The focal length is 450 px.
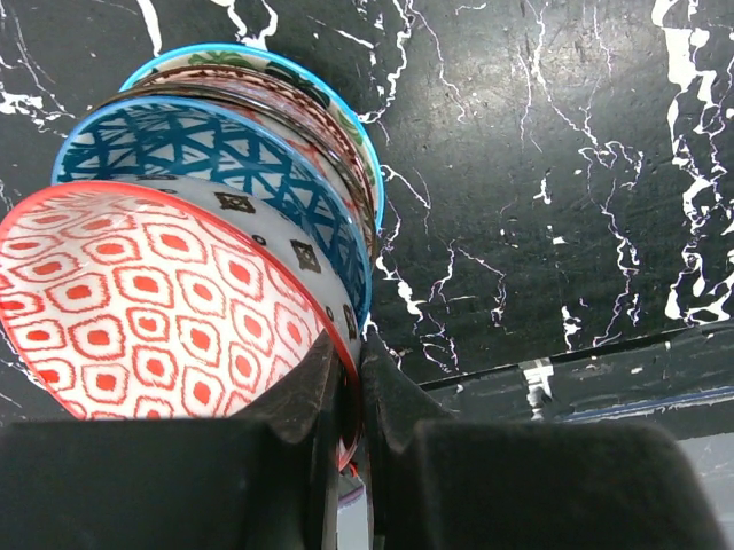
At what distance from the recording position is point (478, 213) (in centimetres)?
25.7

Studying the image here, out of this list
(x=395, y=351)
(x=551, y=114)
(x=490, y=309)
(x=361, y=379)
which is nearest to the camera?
(x=361, y=379)

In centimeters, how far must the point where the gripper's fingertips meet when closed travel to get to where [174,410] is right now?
7.4

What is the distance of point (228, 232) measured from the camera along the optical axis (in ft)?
0.340

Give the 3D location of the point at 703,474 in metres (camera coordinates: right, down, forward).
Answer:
(0.307, 0.176, 0.397)

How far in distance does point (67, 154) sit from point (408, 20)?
0.151 metres

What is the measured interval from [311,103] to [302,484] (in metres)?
0.134

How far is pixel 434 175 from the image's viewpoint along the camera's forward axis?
0.245 metres

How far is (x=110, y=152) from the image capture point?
14.5 centimetres

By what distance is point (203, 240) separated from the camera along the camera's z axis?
0.143 m

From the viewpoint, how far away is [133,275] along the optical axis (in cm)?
15.0

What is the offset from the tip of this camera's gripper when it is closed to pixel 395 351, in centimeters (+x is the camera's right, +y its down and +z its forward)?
(2.8, 3.4, 17.6)

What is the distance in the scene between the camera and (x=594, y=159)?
235 mm

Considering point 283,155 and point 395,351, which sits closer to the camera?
point 283,155

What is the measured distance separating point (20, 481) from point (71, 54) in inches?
9.86

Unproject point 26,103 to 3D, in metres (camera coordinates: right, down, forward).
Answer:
(-0.173, -0.091, 0.231)

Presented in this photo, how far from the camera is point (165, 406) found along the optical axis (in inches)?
6.41

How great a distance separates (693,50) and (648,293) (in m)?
0.144

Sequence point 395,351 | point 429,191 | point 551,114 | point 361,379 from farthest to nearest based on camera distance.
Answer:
point 395,351
point 429,191
point 551,114
point 361,379

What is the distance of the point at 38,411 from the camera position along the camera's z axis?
0.390 meters

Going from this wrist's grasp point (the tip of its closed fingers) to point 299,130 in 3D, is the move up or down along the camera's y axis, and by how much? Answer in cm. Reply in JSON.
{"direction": "up", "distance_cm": 6.3}

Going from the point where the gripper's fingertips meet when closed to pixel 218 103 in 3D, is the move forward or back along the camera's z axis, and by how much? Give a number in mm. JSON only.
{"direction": "back", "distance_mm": 24}

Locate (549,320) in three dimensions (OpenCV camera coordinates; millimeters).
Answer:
(128, 28, 301)

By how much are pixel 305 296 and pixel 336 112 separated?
91 mm

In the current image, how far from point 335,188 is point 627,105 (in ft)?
0.554

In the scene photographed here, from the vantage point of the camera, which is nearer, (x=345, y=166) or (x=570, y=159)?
(x=345, y=166)

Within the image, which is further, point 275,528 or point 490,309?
point 490,309
